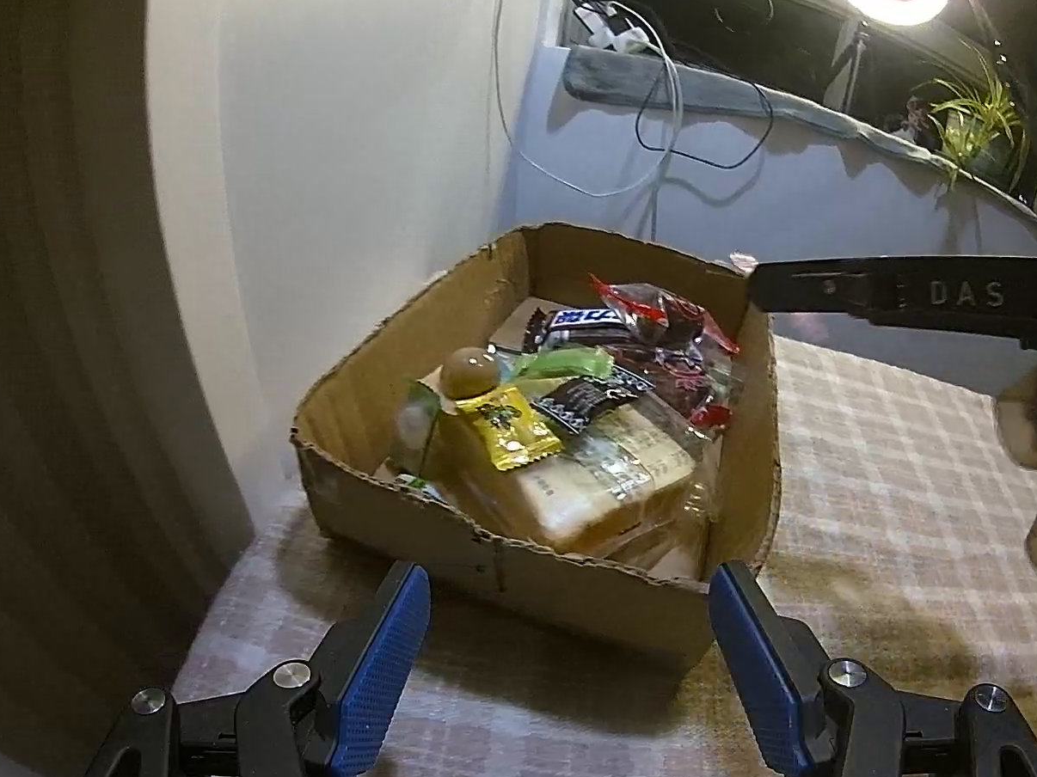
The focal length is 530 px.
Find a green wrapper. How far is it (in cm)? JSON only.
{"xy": [570, 364], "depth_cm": 23.1}
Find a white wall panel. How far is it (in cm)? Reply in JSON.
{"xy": [340, 119], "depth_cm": 21.4}
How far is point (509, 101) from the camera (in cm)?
53.5
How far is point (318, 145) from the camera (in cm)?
20.3
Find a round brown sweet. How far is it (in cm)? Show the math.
Position in the image: (469, 370)
Endpoints: (440, 380), (497, 364)
Apparent size = √((497 − 440)² + (380 − 364)²) = 59 px
Physical size ≈ 2.7 cm
Depth = focal length × physical size / apparent size = 530 × 2.7 / 59 = 24.3 cm
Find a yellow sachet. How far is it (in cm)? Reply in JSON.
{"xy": [512, 424], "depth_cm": 20.6}
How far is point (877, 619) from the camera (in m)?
0.21
